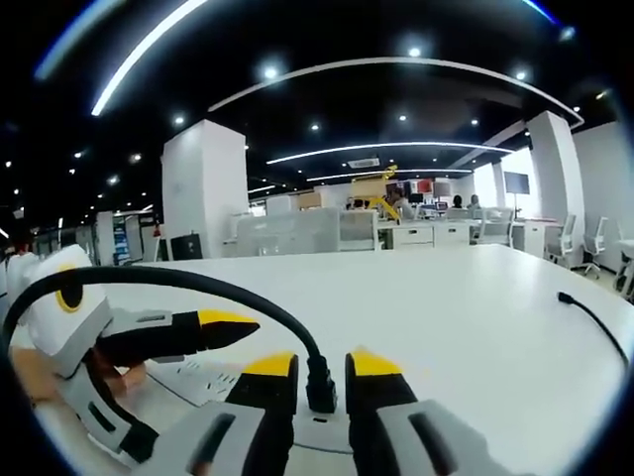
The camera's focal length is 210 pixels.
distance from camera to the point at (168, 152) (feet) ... 7.8
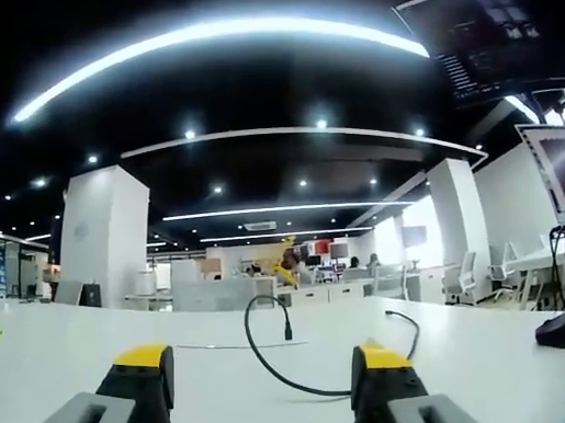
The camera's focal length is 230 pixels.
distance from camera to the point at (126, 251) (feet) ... 8.8
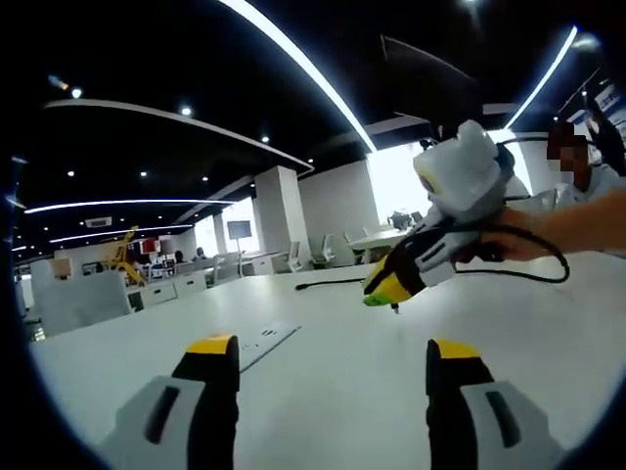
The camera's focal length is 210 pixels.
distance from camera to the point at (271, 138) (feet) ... 10.9
